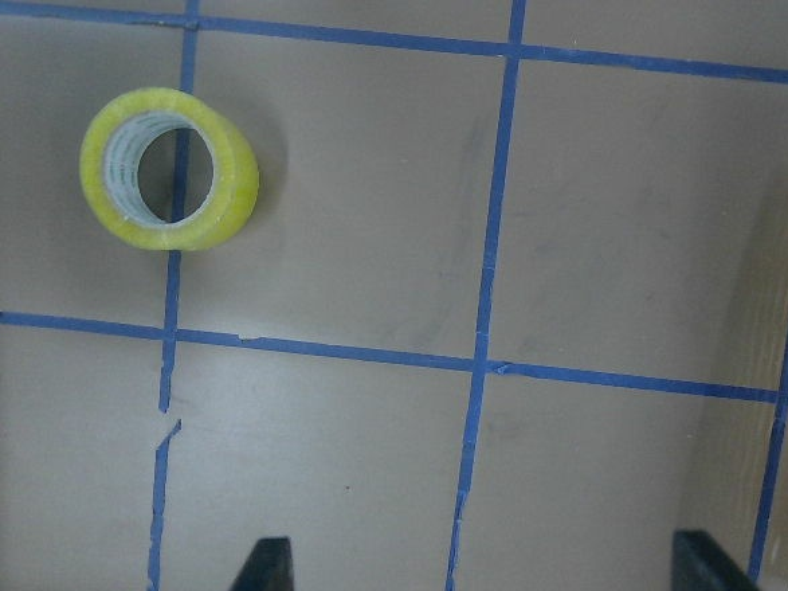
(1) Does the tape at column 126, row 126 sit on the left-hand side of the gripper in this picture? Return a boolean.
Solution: True
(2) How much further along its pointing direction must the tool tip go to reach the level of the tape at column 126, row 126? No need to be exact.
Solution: 29 centimeters
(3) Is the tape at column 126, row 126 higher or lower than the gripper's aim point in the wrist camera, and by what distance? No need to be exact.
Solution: 17 centimeters up
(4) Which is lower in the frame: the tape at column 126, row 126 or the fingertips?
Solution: The fingertips
